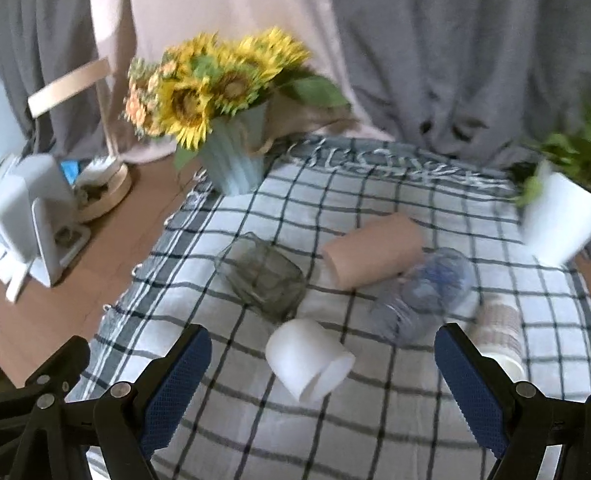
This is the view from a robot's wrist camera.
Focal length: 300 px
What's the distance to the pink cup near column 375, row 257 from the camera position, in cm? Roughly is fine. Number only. 33
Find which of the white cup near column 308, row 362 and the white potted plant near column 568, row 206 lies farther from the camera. white potted plant
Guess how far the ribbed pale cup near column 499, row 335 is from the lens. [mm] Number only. 230
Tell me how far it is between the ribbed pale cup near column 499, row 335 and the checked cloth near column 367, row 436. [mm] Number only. 160
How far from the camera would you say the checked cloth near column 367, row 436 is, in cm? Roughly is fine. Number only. 23
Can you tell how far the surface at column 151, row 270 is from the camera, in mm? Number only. 398
